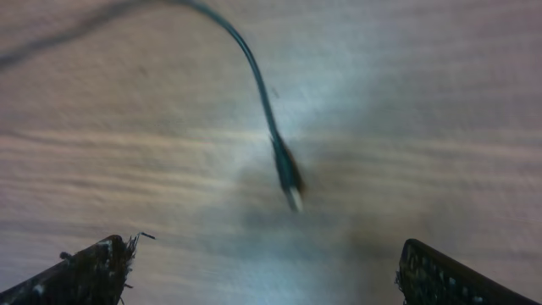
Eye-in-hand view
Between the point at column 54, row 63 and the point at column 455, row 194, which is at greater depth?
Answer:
The point at column 54, row 63
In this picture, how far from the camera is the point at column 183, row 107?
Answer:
Around 19.5 centimeters
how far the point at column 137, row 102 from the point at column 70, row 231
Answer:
Around 11.7 centimeters
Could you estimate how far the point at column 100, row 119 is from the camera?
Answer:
Around 20.5 centimeters
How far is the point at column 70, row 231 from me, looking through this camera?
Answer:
Around 21.4 centimeters
